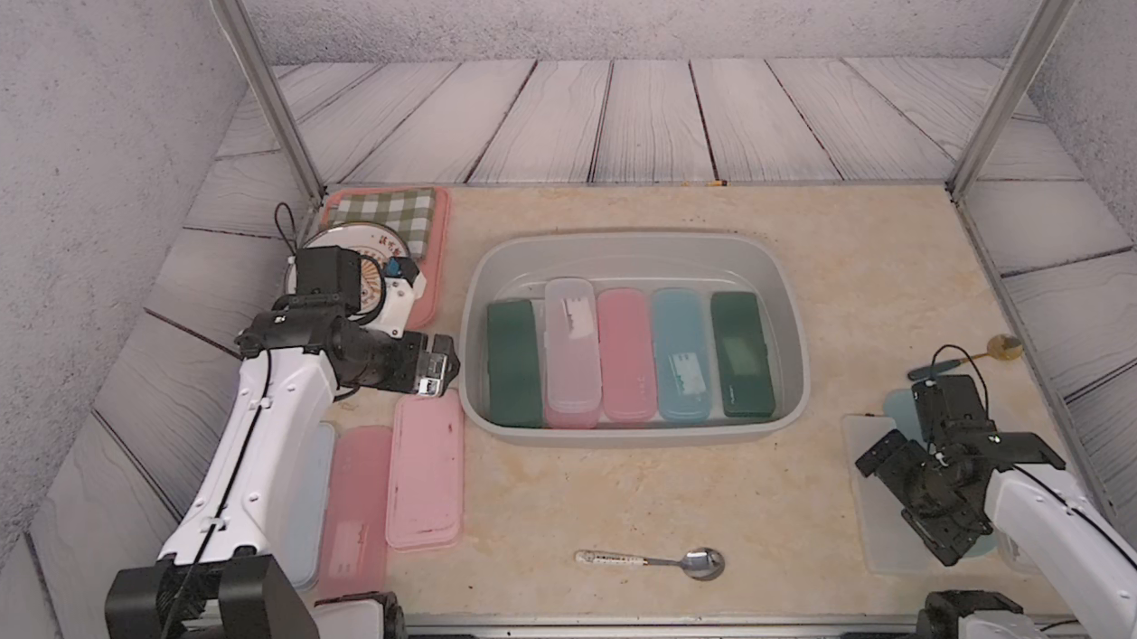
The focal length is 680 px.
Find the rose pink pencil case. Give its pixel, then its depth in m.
(352, 546), 0.824 m
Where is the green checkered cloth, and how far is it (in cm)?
(410, 214), 117.5 cm
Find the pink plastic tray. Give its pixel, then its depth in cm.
(441, 200), 120.8 cm
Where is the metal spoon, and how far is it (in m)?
(703, 563), 0.802 m
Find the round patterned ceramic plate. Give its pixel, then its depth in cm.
(371, 243), 112.1 cm
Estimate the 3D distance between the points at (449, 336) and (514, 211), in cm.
48.0
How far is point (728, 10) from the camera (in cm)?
101.6
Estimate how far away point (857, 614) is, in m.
0.791
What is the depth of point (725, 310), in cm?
104.9
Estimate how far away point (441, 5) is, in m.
1.008
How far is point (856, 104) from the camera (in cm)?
114.9
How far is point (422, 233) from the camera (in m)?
1.146
